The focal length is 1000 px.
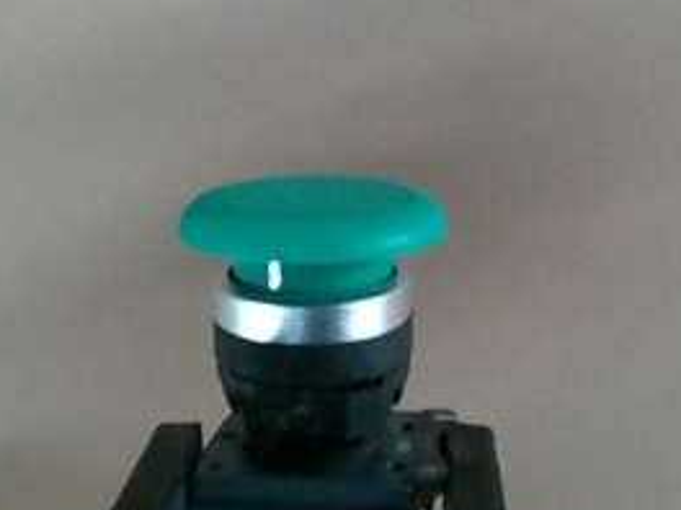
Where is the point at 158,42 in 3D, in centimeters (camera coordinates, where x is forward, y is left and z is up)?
(36.7, 6.7, 7.9)

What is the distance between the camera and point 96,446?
0.430 metres

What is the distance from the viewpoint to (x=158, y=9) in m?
0.362

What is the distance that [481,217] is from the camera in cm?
38.4

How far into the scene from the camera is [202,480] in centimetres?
14.7

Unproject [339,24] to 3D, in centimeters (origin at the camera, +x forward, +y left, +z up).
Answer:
(36.0, 0.0, 8.5)

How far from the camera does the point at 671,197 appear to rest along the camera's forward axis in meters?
0.377

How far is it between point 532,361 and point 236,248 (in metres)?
0.278

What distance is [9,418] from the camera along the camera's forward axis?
1.400 ft

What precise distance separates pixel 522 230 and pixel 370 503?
256mm

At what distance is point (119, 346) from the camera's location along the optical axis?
16.24 inches

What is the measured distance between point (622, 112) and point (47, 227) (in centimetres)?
22.5

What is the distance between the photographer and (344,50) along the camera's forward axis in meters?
0.364

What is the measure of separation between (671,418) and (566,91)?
5.71 inches

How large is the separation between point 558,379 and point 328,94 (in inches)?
5.85

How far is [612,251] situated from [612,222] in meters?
0.012

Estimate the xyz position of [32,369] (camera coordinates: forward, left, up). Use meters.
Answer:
(0.418, 0.124, -0.045)

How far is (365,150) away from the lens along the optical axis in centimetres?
37.7
